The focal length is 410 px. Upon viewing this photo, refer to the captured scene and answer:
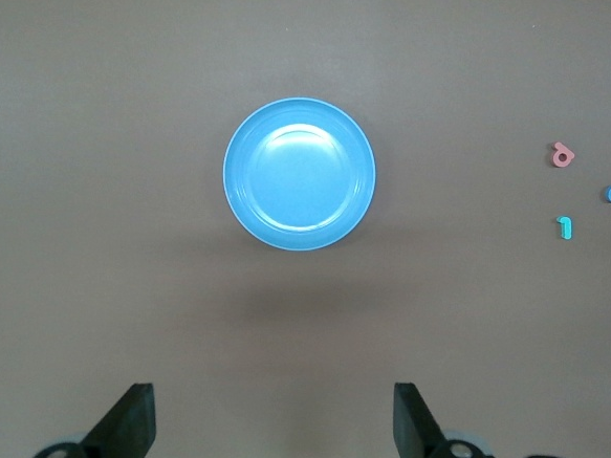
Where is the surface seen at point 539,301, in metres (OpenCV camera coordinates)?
(0.337, 0.105, 0.583)

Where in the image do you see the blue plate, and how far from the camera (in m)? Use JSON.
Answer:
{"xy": [299, 174], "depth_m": 0.540}

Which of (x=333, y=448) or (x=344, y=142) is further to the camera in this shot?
(x=333, y=448)

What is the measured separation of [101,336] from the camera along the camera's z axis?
59.3cm

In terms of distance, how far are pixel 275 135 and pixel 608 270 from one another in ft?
1.657

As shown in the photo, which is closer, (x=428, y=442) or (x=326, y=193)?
(x=428, y=442)

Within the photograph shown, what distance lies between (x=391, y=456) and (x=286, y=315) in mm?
288

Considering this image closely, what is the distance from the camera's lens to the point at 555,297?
0.582 m

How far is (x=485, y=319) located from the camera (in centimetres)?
58.7

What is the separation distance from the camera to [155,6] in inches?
20.08

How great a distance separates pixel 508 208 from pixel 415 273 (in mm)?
154

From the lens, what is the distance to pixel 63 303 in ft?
1.913

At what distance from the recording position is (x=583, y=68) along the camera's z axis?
1.721 ft

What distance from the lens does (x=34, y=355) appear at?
599 mm

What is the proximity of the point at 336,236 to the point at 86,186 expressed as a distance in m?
0.349

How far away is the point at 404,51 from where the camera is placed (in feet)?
1.708

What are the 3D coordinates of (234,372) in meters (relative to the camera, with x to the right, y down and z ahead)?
(-0.107, 0.216, 0.603)

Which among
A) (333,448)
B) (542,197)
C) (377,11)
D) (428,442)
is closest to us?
(428,442)
